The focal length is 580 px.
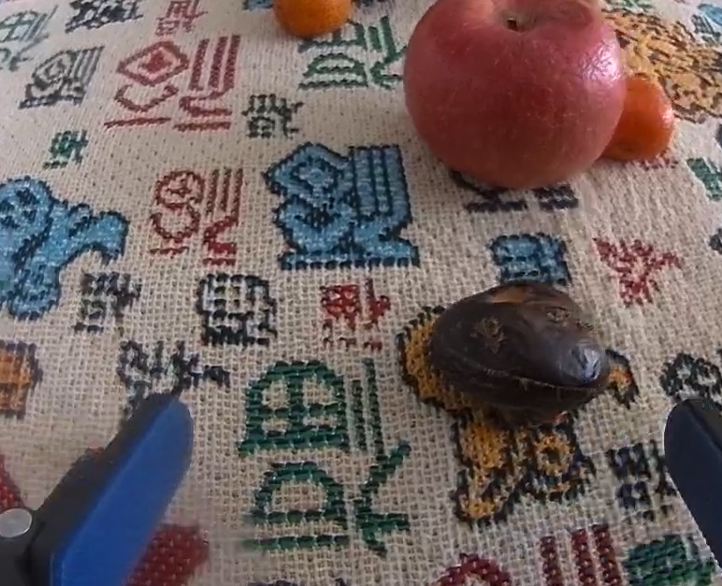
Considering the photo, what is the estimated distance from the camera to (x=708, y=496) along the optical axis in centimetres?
8.5

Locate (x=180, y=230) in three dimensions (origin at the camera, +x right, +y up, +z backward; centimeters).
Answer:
(-5.4, 1.8, -16.6)

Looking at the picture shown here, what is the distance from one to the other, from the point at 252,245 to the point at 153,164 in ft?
0.17

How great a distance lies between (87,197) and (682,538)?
0.20 meters

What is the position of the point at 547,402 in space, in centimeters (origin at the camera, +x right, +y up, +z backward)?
(3.9, -2.4, -11.7)

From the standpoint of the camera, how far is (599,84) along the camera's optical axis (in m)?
0.14

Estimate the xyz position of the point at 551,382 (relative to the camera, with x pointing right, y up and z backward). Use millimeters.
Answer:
(39, -19, -114)

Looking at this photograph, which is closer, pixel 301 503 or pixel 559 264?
pixel 301 503

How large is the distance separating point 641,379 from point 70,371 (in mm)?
151

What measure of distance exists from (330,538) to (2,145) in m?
0.18

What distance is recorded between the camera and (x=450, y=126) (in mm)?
150

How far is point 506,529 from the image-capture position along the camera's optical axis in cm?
12.1

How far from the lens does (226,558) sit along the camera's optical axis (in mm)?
117

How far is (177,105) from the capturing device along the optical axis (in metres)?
0.20

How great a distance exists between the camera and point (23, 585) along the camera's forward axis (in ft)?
0.19

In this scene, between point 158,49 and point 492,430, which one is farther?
point 158,49

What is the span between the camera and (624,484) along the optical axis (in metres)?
0.12

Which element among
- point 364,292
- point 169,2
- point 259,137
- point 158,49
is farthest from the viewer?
point 169,2

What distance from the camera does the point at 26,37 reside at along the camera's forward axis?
0.23 meters

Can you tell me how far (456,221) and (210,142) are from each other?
0.285 feet

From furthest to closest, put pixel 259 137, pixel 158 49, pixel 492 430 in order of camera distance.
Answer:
pixel 158 49, pixel 259 137, pixel 492 430

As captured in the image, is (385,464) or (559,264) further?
(559,264)

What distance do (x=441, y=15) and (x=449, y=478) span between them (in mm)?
121
